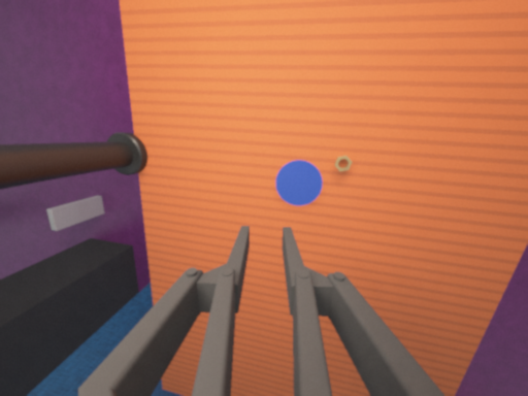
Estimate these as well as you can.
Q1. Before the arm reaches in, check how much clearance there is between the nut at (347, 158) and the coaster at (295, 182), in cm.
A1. 2.8 centimetres

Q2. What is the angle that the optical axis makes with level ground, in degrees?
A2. 71 deg

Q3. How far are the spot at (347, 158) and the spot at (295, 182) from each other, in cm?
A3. 10.0 centimetres

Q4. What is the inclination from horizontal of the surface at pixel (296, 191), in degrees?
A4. 0 deg

